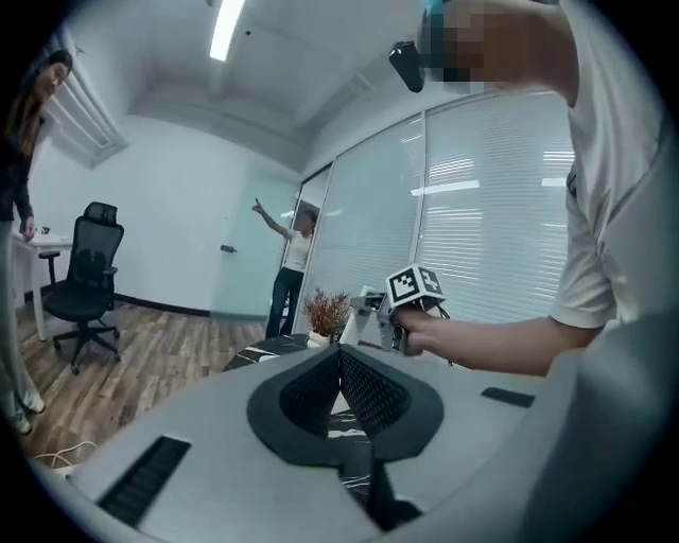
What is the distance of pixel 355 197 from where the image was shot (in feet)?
4.23

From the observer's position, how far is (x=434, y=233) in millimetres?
752

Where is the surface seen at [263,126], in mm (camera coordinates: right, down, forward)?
(-1217, -2306, 1947)

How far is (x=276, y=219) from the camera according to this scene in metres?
2.29

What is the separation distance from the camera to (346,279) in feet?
3.93

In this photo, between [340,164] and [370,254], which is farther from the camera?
[340,164]

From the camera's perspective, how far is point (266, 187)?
2.14 m

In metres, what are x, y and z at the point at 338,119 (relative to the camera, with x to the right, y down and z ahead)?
(0.002, -2.330, 1.960)

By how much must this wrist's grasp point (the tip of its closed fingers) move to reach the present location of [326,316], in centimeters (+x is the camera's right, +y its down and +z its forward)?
(-5.5, 12.3, 46.5)

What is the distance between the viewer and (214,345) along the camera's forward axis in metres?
1.34

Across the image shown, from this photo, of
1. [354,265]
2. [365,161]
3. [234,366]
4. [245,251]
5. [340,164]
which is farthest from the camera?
[245,251]

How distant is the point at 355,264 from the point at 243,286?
1797mm

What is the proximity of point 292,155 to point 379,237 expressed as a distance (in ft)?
7.80

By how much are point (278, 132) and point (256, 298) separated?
2757 mm

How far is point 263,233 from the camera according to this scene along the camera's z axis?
2.21 m

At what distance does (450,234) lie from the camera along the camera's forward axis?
689mm

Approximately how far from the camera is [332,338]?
1.342 ft

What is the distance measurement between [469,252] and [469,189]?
13.25 inches

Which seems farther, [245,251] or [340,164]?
[245,251]

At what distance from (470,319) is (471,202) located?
21.94 inches

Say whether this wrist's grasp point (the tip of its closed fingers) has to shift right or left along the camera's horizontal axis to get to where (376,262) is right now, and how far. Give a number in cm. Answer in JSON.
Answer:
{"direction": "right", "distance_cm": 23.1}

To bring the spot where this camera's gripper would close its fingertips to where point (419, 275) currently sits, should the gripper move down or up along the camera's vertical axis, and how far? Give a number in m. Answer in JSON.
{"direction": "up", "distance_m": 0.042}

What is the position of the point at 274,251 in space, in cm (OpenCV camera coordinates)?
(-97.9, -25.6, 232.8)

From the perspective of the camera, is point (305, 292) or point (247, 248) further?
point (247, 248)

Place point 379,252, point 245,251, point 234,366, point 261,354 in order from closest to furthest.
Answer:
point 234,366
point 261,354
point 379,252
point 245,251

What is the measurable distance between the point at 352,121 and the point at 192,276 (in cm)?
290.7

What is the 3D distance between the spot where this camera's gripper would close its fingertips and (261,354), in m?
0.54
